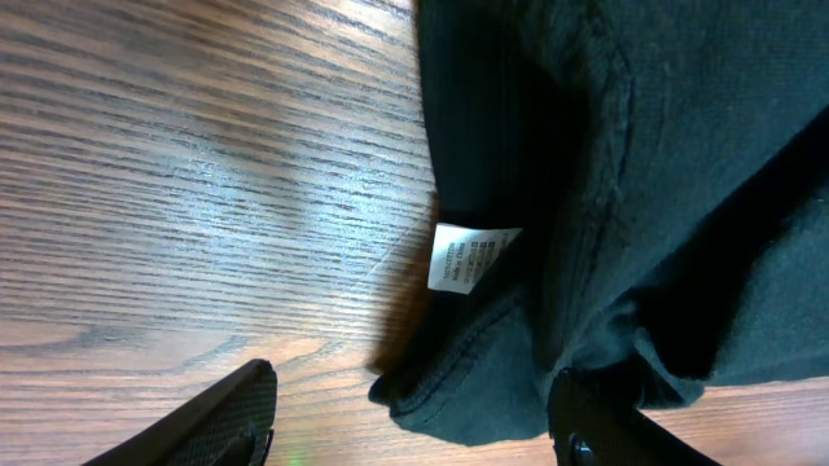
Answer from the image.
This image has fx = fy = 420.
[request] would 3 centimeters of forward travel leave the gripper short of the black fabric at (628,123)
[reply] no
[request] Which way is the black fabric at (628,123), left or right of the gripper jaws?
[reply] right
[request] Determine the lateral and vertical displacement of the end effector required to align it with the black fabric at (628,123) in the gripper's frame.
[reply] right 4.3 centimeters; up 5.5 centimeters
